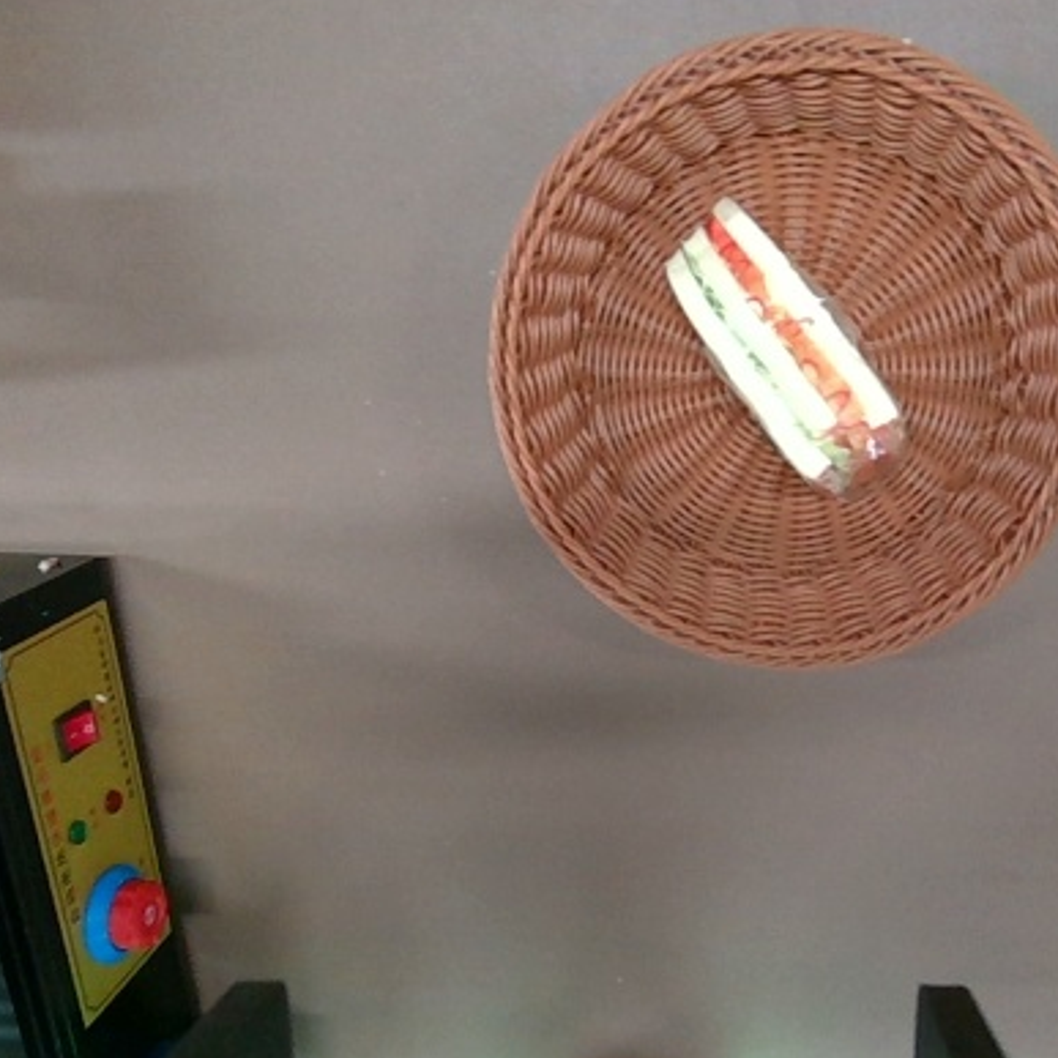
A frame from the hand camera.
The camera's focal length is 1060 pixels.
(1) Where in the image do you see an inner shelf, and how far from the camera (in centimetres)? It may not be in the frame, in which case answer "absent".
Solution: absent
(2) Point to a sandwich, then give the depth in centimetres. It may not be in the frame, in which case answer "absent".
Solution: column 785, row 348, 45.6 centimetres
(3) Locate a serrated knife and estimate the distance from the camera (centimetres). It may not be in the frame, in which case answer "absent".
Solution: absent
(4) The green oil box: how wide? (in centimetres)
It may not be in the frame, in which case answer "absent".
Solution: absent
